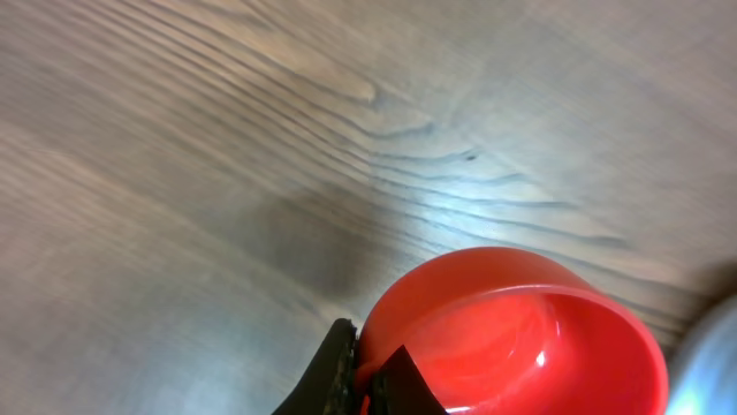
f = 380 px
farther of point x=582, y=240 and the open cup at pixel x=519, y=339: Point x=582, y=240
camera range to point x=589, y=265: 9.2 in
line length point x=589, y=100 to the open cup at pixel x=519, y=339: 7.4 in
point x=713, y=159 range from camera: 9.2 in
